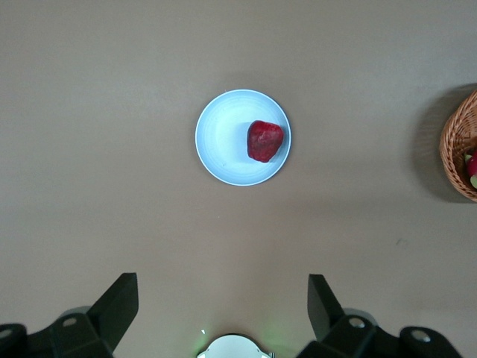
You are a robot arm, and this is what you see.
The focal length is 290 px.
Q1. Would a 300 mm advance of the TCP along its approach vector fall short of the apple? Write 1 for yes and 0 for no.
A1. 1

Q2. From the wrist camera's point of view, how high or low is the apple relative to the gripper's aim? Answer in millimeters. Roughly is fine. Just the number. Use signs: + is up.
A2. +108

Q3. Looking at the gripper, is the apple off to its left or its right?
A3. right

